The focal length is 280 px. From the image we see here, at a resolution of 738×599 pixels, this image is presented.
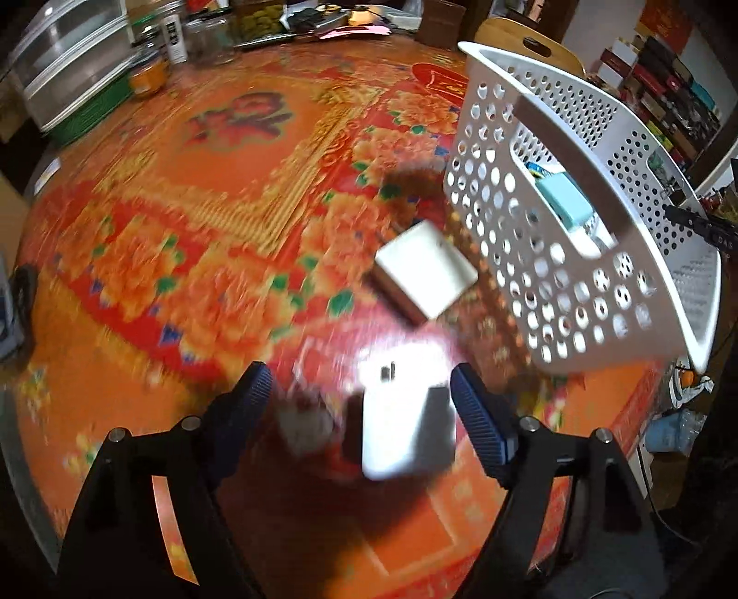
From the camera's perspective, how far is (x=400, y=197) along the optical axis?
21.8cm

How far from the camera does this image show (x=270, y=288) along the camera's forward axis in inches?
7.06

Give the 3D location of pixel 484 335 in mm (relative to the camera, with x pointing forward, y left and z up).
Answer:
(179, -83, -30)

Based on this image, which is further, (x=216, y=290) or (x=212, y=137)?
(x=212, y=137)

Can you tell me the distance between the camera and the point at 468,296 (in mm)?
190

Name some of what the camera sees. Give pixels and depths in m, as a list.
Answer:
- flat white box (425,276): 0.160 m
- basket (576,207): 0.143 m
- white plug charger (406,423): 0.120 m
- orange flowered tablecloth (221,184): 0.211 m

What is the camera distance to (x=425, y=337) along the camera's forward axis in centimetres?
17.6

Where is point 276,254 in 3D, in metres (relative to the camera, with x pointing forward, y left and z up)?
(0.189, 0.058, 0.025)

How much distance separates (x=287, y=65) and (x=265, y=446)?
18.23 inches

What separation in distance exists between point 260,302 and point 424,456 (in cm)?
13.1

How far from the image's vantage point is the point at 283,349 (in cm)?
16.5

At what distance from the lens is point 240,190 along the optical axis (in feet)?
0.685

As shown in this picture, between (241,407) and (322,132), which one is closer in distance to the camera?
(241,407)

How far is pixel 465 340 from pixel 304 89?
12.94 inches

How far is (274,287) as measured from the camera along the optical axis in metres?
0.180

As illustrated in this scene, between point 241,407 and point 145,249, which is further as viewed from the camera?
point 145,249

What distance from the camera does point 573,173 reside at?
0.081 metres

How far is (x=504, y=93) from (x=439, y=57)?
1.418 feet
